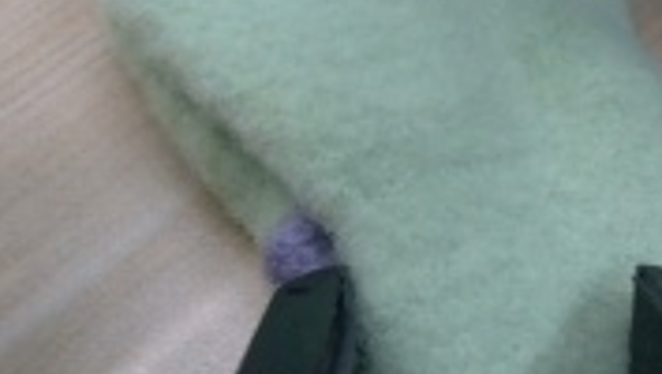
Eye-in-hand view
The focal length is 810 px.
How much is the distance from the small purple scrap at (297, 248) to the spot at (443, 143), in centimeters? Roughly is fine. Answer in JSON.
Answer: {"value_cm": 2}
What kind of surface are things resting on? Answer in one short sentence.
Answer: They are resting on a pale surface that looks like wood grain.
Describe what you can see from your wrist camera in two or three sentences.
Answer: A large piece of fuzzy, pale green fabric covers most of the view, lying on a light wood-look surface. A small, fuzzy purple thing sits at the fabric's left edge, right by the tip of a dark gripper finger. Another dark finger is partly visible at the right edge, and the picture is rather blurry.
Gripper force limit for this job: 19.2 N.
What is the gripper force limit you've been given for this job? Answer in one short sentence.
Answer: The gripper force limit is 19.2 N.
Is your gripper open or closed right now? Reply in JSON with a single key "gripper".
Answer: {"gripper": "open"}
